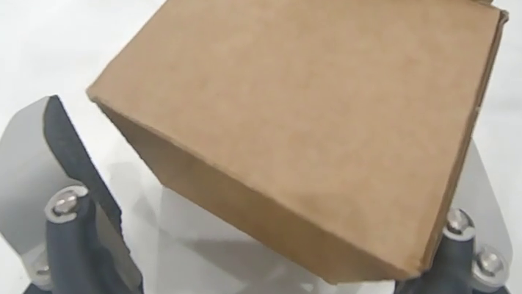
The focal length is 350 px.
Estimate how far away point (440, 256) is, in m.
0.076
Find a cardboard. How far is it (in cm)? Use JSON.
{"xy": [305, 89], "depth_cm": 9.2}
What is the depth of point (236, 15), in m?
0.105
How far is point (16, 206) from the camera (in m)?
0.078
